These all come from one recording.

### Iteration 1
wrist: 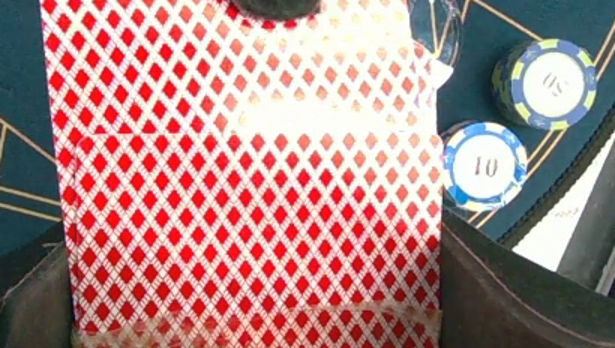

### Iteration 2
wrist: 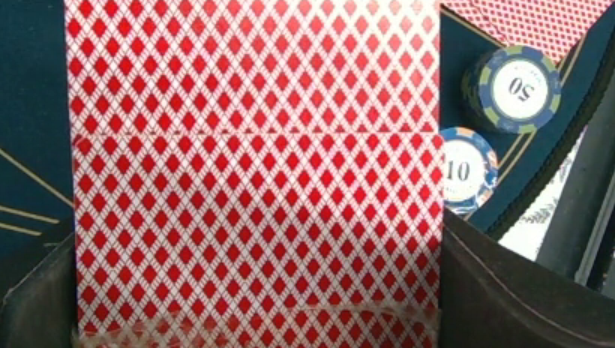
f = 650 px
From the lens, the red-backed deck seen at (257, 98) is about 10.5cm away.
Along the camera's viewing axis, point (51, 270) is 9.5cm out.
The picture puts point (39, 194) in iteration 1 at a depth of 28.3cm.
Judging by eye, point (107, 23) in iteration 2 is 9.9cm from the camera.
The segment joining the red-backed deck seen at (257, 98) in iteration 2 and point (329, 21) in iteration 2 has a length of 1.7cm.
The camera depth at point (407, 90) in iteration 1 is 10.9cm.
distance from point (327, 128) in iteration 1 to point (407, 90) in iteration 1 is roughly 1.5cm
